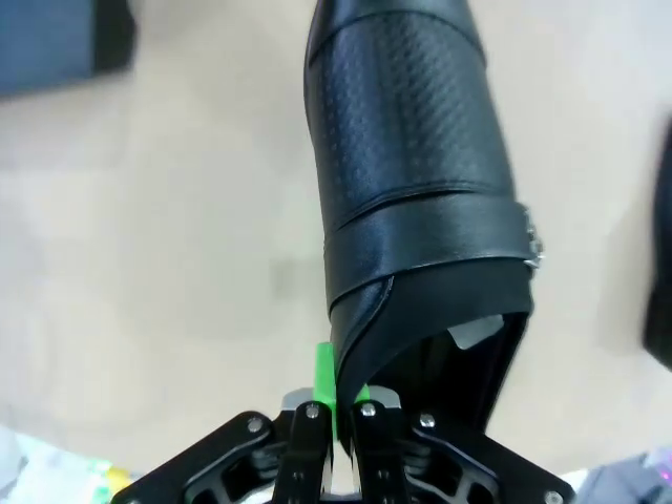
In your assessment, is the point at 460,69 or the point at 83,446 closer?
the point at 460,69

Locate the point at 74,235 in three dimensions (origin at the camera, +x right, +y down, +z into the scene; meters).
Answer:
(-0.226, -0.021, 0.274)

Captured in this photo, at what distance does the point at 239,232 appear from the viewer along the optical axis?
0.919ft

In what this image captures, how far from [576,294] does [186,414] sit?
0.378 meters

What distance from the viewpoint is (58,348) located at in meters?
0.299

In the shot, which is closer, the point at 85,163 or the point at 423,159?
the point at 423,159

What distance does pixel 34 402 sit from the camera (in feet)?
1.029

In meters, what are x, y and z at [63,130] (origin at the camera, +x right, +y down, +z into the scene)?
(-0.232, -0.110, 0.252)

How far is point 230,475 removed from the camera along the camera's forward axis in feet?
0.281

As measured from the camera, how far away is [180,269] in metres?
0.285

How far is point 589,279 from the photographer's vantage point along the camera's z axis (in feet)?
0.986

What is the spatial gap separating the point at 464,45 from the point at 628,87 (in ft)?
0.931

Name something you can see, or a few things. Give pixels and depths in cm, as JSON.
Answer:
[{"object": "shoe", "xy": [410, 138], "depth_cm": 10.9}]

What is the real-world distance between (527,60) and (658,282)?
271 mm

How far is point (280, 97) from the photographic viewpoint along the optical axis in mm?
258

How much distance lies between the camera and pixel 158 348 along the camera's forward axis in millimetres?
300

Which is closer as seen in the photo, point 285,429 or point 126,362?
point 285,429

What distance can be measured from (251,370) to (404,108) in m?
0.258
